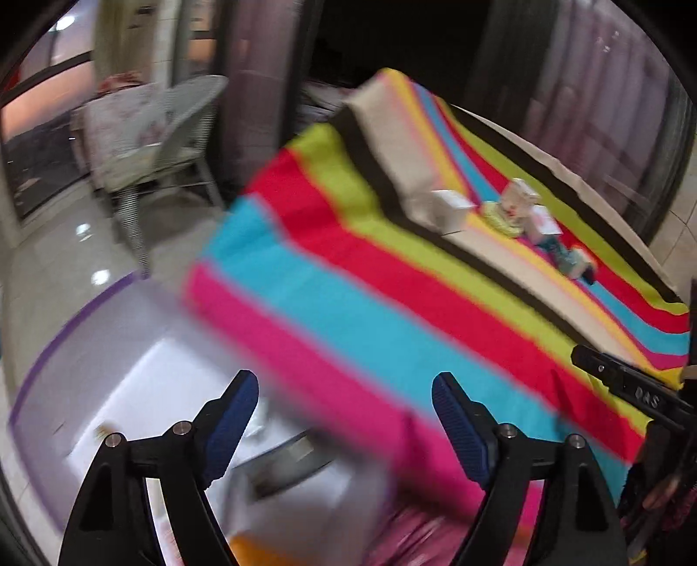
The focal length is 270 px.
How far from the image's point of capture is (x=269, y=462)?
0.652 ft

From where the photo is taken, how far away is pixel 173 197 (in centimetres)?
124.2

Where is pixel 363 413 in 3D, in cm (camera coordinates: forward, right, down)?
(14.3, 1.1, 6.4)

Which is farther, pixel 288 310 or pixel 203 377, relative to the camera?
pixel 203 377

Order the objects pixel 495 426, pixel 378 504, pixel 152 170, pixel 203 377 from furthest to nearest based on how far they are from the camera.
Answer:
1. pixel 152 170
2. pixel 203 377
3. pixel 378 504
4. pixel 495 426

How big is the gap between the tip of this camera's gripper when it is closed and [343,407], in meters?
0.029

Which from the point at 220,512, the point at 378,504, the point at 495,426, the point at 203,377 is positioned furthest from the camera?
the point at 203,377

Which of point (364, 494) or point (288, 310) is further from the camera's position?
point (364, 494)

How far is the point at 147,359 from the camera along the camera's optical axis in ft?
0.859

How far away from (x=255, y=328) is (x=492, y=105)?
2.347 ft

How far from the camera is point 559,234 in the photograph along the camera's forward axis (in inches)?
14.39

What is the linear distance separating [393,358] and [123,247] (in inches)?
53.66

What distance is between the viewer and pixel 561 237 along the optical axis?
40.1cm

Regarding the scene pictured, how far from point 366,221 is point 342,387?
182 millimetres

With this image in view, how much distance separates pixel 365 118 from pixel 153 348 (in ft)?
1.221

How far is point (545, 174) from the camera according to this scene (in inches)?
15.47

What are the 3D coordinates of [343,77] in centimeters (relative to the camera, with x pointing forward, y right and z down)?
(258.3, -1.5, -288.0)

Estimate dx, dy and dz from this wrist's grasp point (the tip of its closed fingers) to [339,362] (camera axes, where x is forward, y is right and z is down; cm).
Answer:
(3.1, -0.3, 0.3)

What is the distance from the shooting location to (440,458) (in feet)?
0.426

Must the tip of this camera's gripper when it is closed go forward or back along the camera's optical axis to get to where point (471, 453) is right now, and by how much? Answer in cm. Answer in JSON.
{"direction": "back", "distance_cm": 6.0}

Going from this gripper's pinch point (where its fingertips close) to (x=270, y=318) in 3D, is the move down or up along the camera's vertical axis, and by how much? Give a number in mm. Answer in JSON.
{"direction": "up", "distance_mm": 23}

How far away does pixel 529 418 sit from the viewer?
15.4cm

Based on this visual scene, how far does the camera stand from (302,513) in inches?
7.60

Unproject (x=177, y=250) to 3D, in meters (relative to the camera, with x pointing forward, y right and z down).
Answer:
(1.006, -0.738, -0.218)

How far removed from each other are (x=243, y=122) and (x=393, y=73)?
1.135 m

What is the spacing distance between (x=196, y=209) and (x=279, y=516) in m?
1.419
